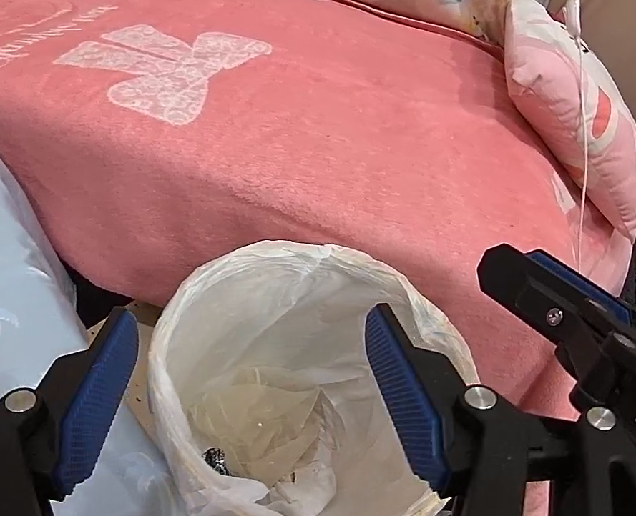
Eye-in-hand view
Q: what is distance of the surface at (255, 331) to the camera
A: around 429mm
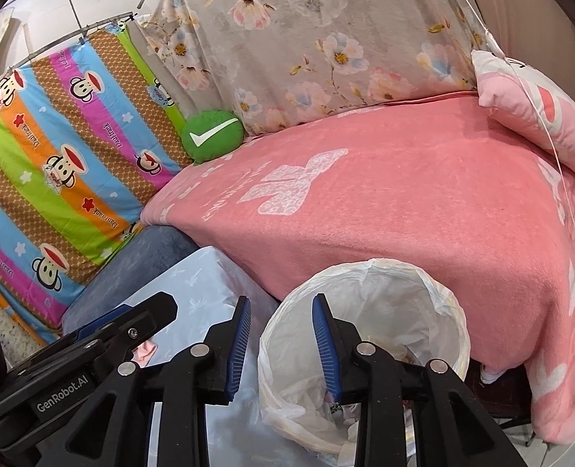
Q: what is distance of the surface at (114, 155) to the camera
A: around 932mm
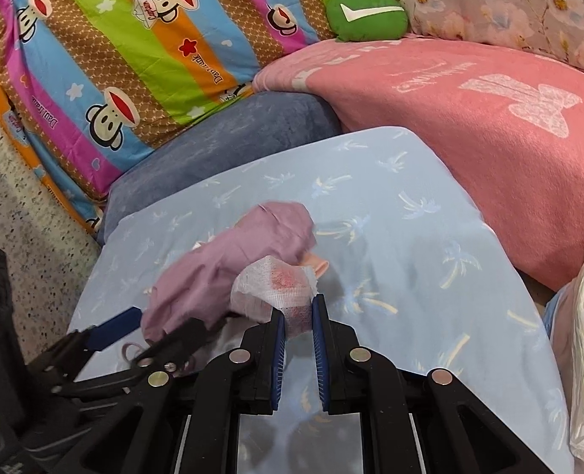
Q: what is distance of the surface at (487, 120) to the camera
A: around 266mm
